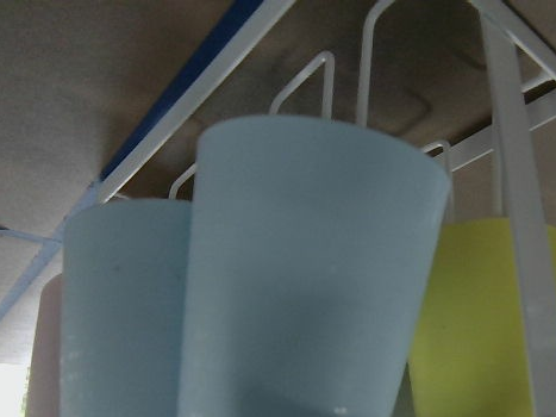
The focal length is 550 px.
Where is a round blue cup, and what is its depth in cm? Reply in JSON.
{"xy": [316, 223], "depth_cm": 13.1}
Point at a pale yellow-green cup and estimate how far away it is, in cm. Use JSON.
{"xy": [469, 378], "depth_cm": 20.3}
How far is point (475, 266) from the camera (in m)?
0.208
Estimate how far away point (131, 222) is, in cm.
17.1
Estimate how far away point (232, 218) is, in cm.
13.6
